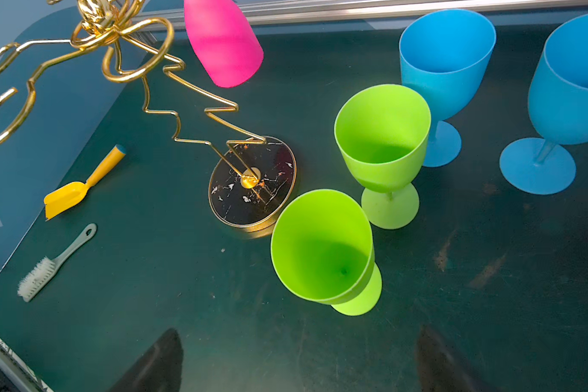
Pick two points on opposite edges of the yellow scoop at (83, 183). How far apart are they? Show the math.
True span ≈ 19.6 cm
Edge pixels: (45, 211), (125, 154)
Apparent span = √((125 - 45)² + (211 - 154)²) = 98 px
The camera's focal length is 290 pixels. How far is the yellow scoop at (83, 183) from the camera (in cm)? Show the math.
Distance from the camera = focal length · true span / apparent span = 290 · 19.6 / 98 = 58.0 cm
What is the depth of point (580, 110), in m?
0.233
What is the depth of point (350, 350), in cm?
33.1
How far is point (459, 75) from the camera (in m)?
0.264
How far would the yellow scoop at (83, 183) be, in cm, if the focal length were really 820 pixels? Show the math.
Distance from the camera = focal length · true span / apparent span = 820 · 19.6 / 98 = 164.0 cm
